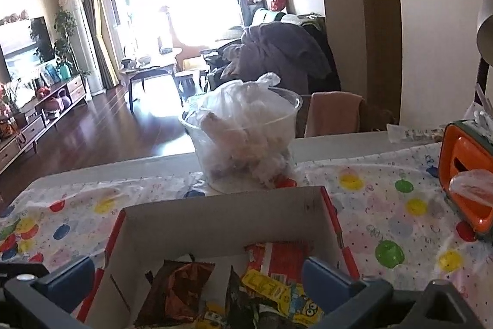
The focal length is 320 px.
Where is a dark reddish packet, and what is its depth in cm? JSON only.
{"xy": [172, 302], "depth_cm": 34.5}
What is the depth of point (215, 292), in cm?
41.8
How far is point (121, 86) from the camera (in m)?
4.927
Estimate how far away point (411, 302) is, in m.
0.072
